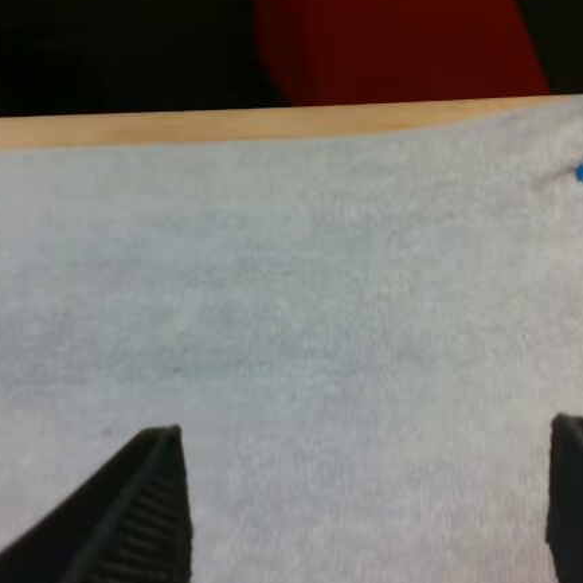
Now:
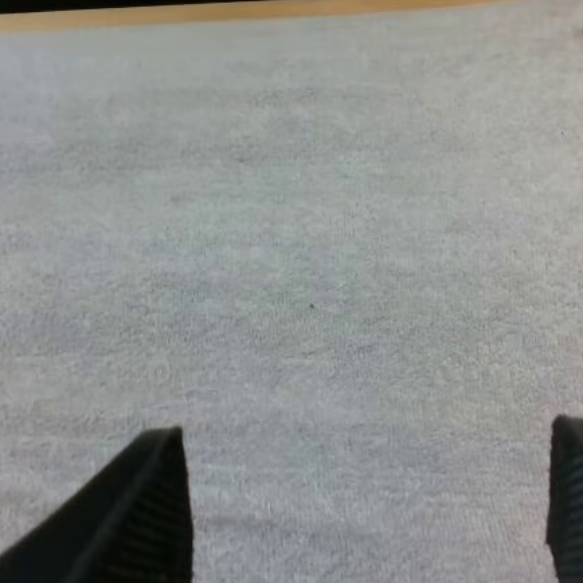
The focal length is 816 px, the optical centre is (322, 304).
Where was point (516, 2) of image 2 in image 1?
[469, 128]
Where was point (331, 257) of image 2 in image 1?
[284, 528]
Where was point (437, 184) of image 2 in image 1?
[394, 415]
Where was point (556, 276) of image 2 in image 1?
[528, 559]
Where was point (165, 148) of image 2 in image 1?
[89, 352]
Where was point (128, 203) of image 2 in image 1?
[52, 442]
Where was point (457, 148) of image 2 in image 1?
[413, 357]
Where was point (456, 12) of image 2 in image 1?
[403, 142]
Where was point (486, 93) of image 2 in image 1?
[442, 271]
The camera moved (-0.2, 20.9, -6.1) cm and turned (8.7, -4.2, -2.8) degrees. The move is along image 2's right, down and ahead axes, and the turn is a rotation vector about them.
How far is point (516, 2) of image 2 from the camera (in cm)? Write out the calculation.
In image 1: (469, 128)
Lens distortion: small
Corrected for the turn = (469, 128) rotated by (-8.7, 4.2, 2.8) degrees = (534, 261)
Parallax in y = 261 - 2 = 259 px
Pixels from centre = 261 - 304 = -43 px
Depth = (focal length * move down - pixels from centre * move ahead) / parallax = (816 * 20.9 - (-43) * (-6.1)) / 259 = (17054.4 - 262.3) / 259 = 16792.1 / 259 = 64.8 cm
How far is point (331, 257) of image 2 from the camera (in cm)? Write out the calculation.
In image 1: (284, 528)
Lens distortion: small
Corrected for the turn = (284, 528) rotated by (-8.7, 4.2, 2.8) degrees = (329, 667)
Parallax in y = 667 - 257 = 410 px
Pixels from centre = 667 - 304 = 363 px
Depth = (focal length * move down - pixels from centre * move ahead) / parallax = (816 * 20.9 - 363 * (-6.1)) / 410 = (17054.4 - (-2214.3)) / 410 = 19268.7 / 410 = 47.0 cm
